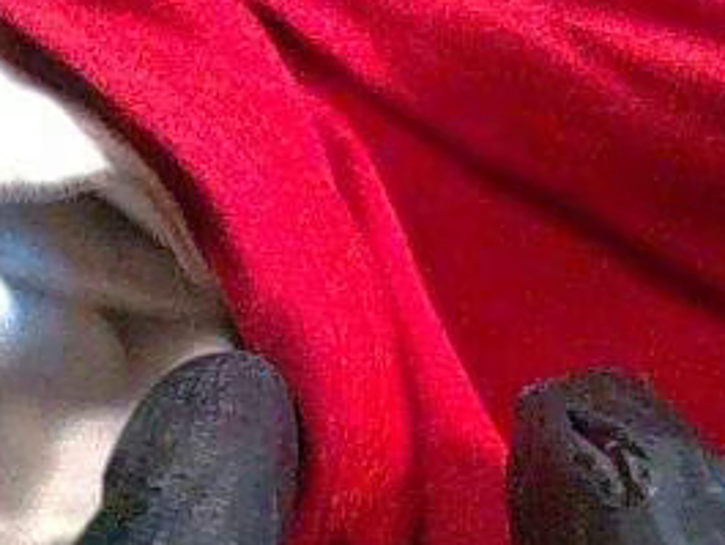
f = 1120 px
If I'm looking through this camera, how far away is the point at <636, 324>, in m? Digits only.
0.138
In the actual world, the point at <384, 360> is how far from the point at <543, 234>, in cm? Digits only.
4.0
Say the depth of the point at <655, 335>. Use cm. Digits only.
13.7
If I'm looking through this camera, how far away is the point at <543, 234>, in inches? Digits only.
5.5
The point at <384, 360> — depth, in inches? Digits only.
4.3
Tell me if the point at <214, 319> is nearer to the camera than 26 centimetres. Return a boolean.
True
